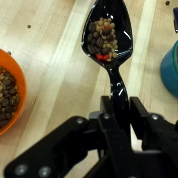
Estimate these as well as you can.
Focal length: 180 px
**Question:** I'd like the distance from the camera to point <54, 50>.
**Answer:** Approx. 292 mm

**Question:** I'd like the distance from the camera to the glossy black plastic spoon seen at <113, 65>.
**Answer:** Approx. 171 mm

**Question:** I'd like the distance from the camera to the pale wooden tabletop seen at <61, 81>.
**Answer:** Approx. 281 mm

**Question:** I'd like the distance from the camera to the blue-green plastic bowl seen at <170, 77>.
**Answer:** Approx. 310 mm

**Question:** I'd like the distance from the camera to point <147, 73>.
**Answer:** Approx. 335 mm

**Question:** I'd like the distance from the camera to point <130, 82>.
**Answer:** Approx. 319 mm

